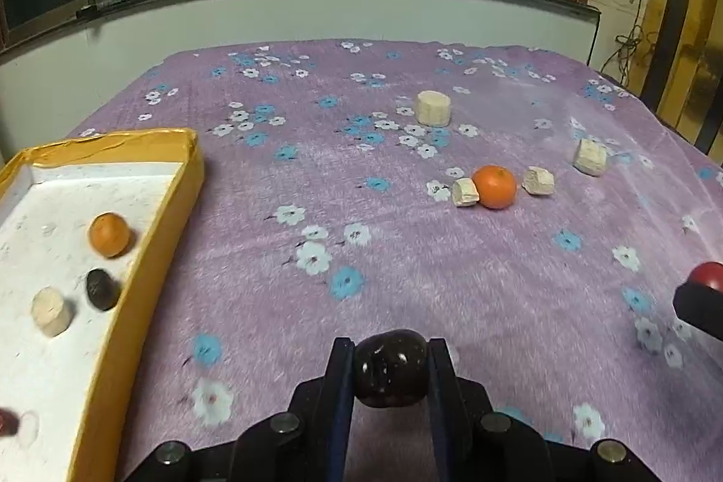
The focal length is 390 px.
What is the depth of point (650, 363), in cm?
18.9
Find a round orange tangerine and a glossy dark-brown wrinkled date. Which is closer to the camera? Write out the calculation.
Round orange tangerine: pixel (494, 187), depth ≈ 26.7 cm
Glossy dark-brown wrinkled date: pixel (391, 368), depth ≈ 10.7 cm
Compare the depths: 10.7 < 26.7
Answer: glossy dark-brown wrinkled date
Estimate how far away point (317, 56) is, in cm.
54.4
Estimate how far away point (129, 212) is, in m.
0.253
